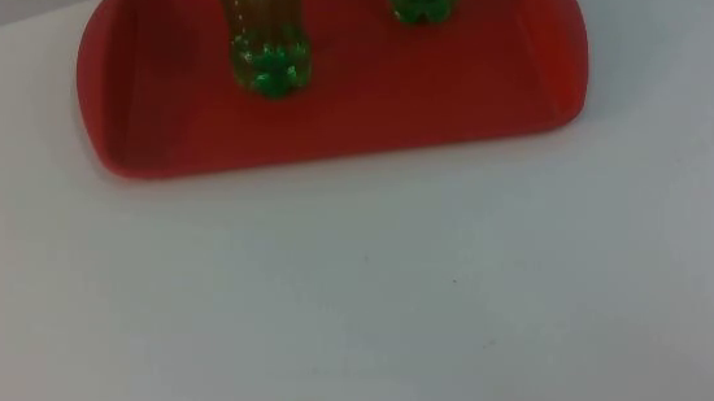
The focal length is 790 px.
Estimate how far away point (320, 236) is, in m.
0.526
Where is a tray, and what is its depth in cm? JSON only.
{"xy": [351, 107], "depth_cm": 60.2}
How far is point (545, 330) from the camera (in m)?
0.469
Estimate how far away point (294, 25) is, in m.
0.584
